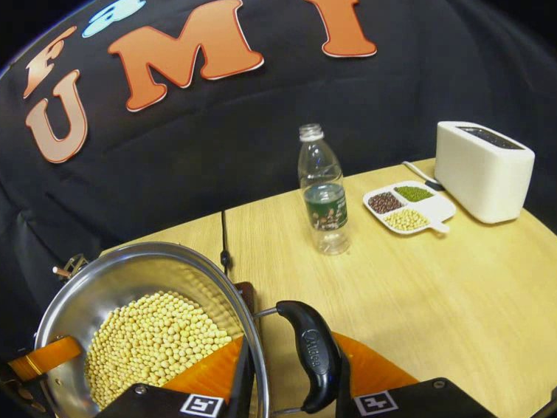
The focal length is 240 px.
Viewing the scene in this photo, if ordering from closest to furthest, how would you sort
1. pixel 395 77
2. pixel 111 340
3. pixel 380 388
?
pixel 380 388 < pixel 111 340 < pixel 395 77

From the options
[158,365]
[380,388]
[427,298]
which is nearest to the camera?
[380,388]

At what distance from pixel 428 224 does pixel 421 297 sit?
0.154m

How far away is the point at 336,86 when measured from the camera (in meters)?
0.497

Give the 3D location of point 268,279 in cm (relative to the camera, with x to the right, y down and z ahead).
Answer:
(-1.5, 12.2, 34.7)

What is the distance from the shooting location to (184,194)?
1.947 ft

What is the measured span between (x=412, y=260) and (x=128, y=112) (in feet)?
2.223

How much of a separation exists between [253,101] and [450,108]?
59.6 cm

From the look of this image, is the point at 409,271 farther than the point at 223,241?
No

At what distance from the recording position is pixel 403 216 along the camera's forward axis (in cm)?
36.8

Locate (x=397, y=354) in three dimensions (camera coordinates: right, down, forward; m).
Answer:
(0.132, 0.179, 0.188)

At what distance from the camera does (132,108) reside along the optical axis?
0.432m

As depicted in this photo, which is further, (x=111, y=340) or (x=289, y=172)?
(x=289, y=172)

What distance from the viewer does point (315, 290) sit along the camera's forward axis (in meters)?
0.306

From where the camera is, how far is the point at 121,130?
460 mm

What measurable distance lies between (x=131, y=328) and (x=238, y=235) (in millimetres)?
304

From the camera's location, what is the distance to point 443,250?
297 mm

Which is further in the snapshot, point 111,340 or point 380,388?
point 111,340

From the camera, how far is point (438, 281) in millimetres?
254

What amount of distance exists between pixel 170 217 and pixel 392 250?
1.864 ft

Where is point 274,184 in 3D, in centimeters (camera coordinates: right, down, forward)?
(-1.2, -7.4, 61.8)

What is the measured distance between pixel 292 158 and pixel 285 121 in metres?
0.110

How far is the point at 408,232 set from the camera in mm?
337
